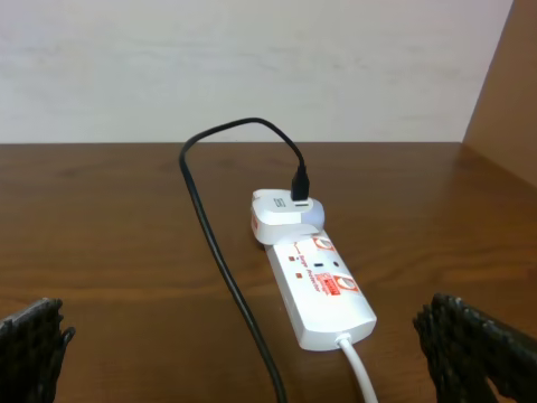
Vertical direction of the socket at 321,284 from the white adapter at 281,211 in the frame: down
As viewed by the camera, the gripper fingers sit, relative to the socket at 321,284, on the left.
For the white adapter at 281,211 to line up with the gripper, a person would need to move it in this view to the left.
